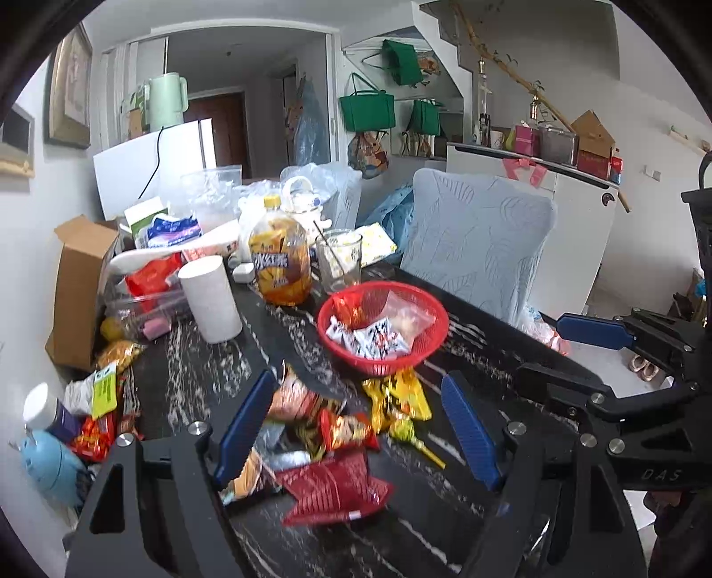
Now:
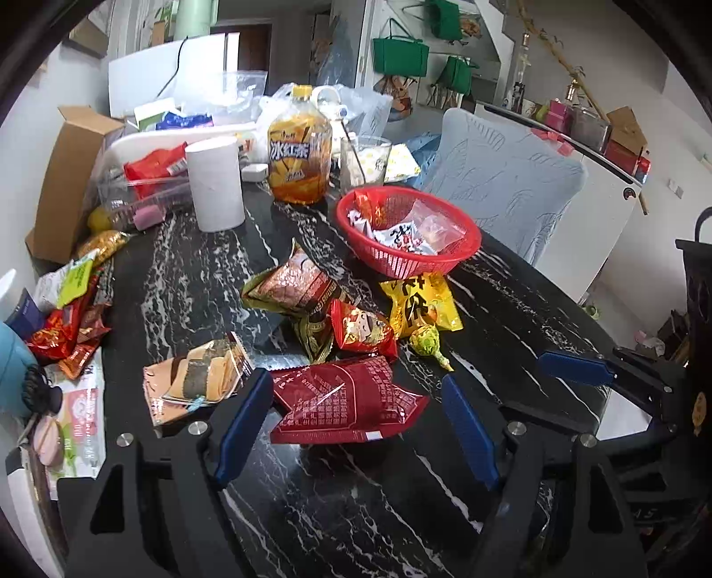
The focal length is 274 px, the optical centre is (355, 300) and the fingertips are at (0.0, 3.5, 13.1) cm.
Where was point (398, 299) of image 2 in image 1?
[377, 396]
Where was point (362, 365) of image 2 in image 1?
[344, 466]
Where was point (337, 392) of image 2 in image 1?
[328, 486]
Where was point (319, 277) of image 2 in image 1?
[307, 396]
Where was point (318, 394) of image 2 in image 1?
[316, 487]
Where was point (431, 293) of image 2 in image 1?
[404, 389]
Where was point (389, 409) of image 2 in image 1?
[364, 496]
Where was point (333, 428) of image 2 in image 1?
[326, 513]
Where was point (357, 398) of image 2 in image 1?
[338, 491]
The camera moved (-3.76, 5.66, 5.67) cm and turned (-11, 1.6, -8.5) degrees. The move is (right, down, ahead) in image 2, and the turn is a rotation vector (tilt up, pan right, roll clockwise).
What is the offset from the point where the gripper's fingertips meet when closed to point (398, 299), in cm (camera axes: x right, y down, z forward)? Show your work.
Same point in image 1: (377, 396)
Lens distortion: too large to triangulate
Depth by eye ~ 26.3 cm
Right of the camera = (x - centre x) * depth / focal length = (398 - 355) * 26.3 / 274 = 4.1 cm
Down from the camera = (y - centre y) * depth / focal length = (299 - 300) * 26.3 / 274 = -0.1 cm
From the fingertips = (right, down, depth) - fingertips = (4.1, -0.1, 26.3) - (0.0, 3.5, 13.1) = (4.1, -3.6, 13.2) cm
If I closed now, would that point be between the fingertips? no
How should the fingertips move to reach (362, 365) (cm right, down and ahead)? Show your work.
Same point in image 1: (344, 466)
Lens distortion: too large to triangulate
Depth by eye ~ 16.6 cm
Right of the camera = (x - centre x) * depth / focal length = (362 - 355) * 16.6 / 274 = 0.4 cm
Down from the camera = (y - centre y) * depth / focal length = (365 - 300) * 16.6 / 274 = 3.9 cm
From the fingertips = (right, down, depth) - fingertips = (0.4, 3.9, 16.6) - (0.0, 3.5, 13.1) = (0.4, 0.4, 3.5) cm
If I closed now, would that point be between the fingertips? no
